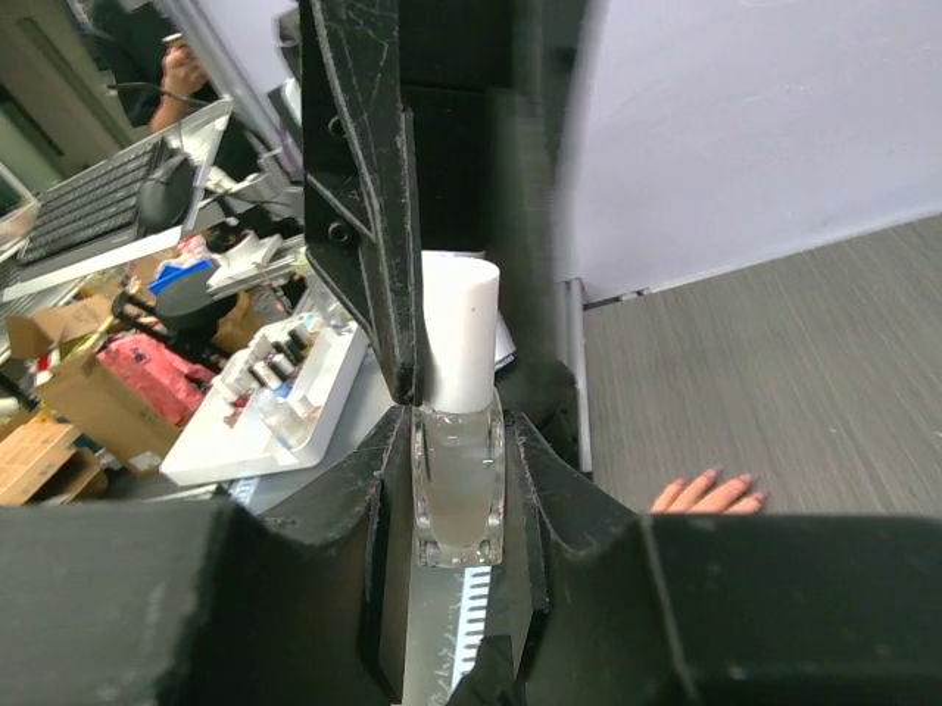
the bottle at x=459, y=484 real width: 19 mm
